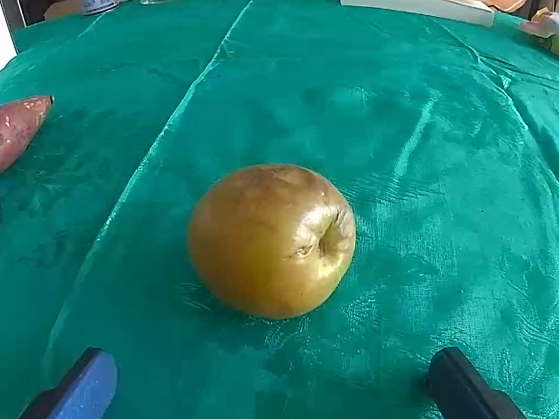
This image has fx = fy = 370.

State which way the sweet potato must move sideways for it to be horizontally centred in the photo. right
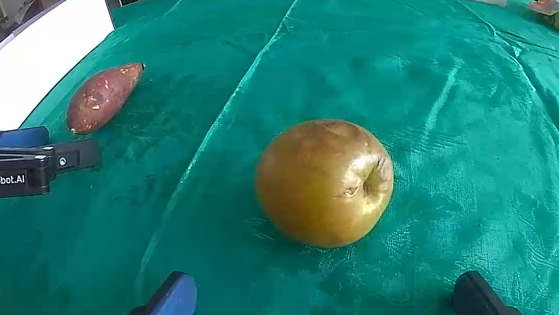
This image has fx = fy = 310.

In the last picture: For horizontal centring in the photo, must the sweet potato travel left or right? right
